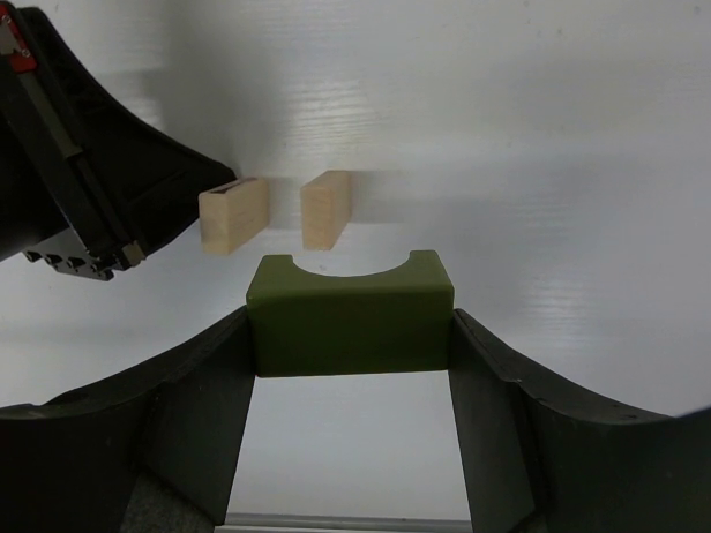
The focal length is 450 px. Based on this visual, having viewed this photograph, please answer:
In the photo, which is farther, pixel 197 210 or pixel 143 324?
pixel 143 324

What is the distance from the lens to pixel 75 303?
0.998ft

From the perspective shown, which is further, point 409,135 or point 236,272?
point 236,272

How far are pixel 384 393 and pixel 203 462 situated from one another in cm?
20.9

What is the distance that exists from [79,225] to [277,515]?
10.74 inches

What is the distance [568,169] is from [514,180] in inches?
1.15

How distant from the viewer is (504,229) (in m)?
0.256

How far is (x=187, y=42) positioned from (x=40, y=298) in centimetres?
19.5

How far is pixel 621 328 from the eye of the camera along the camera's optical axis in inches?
10.47

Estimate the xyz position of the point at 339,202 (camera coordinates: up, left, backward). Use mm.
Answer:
(31, 8, -223)

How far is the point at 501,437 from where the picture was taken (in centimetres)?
8.4

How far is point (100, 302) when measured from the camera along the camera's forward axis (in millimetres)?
302

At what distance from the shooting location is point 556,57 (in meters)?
0.225

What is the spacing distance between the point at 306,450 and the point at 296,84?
0.787 feet

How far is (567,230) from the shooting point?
252 mm

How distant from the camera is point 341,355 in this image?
0.449 ft

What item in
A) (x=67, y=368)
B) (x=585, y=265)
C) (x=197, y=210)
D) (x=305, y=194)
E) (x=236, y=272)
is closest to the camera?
(x=305, y=194)

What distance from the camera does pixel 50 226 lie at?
17.0cm

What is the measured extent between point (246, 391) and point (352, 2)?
0.652 feet

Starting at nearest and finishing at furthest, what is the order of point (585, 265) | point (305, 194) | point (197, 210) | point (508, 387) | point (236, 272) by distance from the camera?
point (508, 387) < point (305, 194) < point (197, 210) < point (585, 265) < point (236, 272)

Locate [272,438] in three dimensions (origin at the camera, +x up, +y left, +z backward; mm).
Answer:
(-121, 58, -320)

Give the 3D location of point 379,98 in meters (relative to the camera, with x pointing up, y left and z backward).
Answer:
(0.090, -0.013, -0.242)

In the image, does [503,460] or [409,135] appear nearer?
[503,460]
